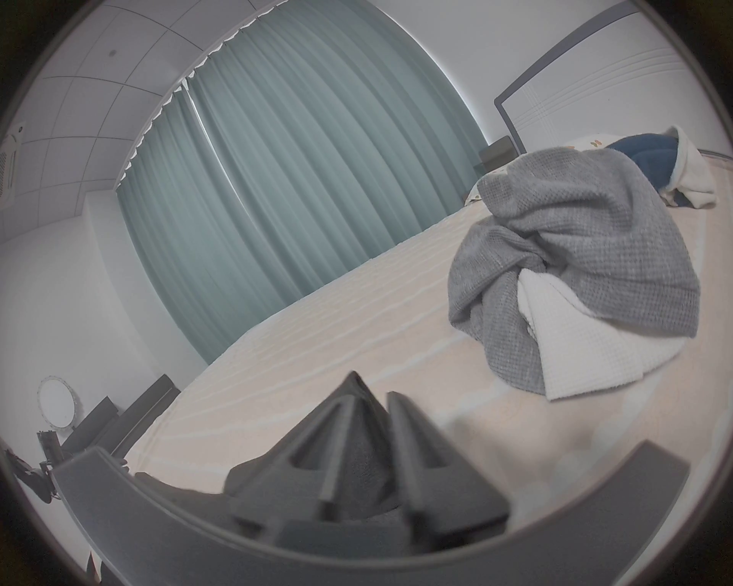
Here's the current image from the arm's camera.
**Question:** How far off is point (405, 178) from point (428, 209)? Use centimetres. Digits only.
**Answer:** 25.1

**Question:** So how far away from us is point (270, 270) in this picture? Use centimetres. Digits only.
**Answer:** 140.3

**Question:** How much distance separates the camera from point (371, 146)? Use centimetres. Digits only.
**Answer:** 110.2

**Question:** What's the range from the camera to point (405, 178)? Use centimetres. Digits only.
**Answer:** 116.3

**Question:** For this image, determine the depth of point (420, 150). Use centimetres. Digits only.
**Answer:** 111.0

**Question:** the depth at point (428, 209)? Use centimetres. Digits only.
**Answer:** 121.2

**Question:** Work out how far point (270, 270) is from point (259, 126). Use centimetres. Digits only.
**Answer:** 108.2

